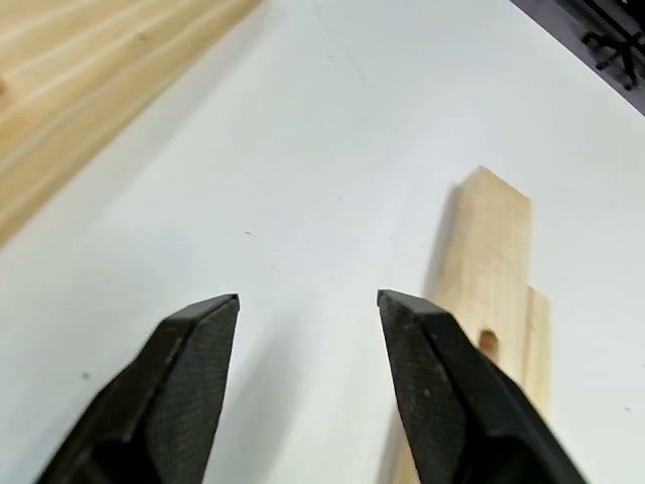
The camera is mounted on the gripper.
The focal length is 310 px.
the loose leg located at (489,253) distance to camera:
16.0 cm.
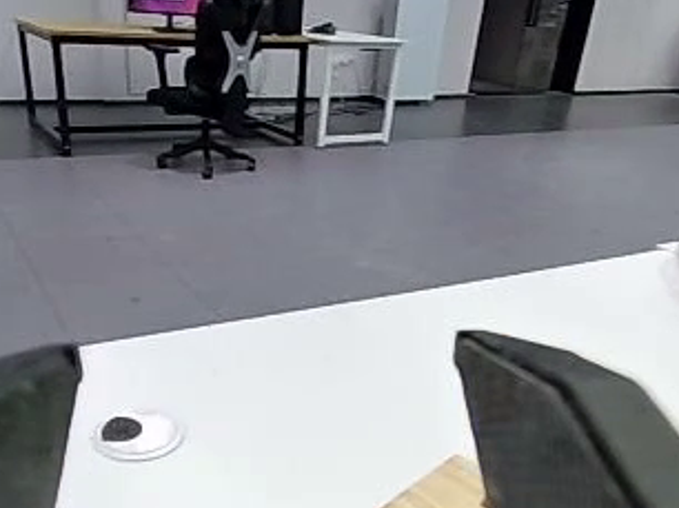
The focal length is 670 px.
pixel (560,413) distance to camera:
7.4 cm.
